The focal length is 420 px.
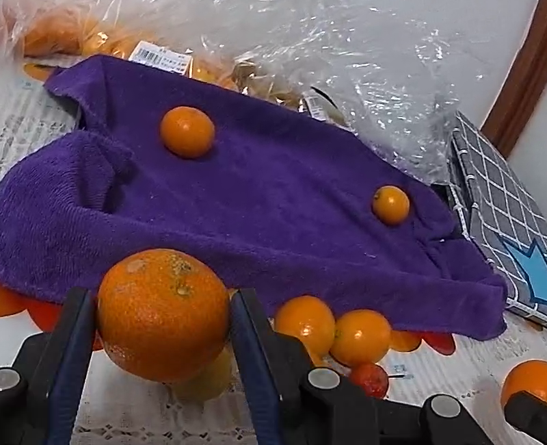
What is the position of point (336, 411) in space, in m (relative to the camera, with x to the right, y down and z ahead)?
(0.014, 0.036, 0.075)

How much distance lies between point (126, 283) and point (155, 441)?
72 millimetres

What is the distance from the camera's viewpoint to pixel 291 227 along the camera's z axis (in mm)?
291

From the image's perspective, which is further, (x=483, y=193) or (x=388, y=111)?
(x=483, y=193)

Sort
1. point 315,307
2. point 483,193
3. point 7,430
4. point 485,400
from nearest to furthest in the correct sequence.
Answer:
point 7,430
point 315,307
point 485,400
point 483,193

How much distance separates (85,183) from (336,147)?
276mm

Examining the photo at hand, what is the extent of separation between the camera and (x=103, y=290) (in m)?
0.110

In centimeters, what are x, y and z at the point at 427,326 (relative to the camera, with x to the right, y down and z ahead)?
(11.2, 7.3, 27.9)

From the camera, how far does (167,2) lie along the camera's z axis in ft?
1.276

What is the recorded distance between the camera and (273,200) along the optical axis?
30.9 cm

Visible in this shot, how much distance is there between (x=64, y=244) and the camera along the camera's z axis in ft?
0.513

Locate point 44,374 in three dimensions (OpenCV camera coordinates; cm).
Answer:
(-4.4, 3.2, 7.1)

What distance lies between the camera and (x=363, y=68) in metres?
0.448

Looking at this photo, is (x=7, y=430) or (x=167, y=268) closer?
(x=7, y=430)

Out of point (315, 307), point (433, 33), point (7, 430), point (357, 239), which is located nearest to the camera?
point (7, 430)

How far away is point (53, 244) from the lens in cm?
15.5

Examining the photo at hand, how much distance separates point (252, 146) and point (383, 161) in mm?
141

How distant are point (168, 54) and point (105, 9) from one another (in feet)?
0.272

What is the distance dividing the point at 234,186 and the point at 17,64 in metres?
0.222

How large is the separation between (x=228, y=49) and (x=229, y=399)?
14.58 inches

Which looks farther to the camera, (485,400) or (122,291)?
(485,400)

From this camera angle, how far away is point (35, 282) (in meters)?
0.155

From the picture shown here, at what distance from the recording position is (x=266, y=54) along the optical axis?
1.451ft
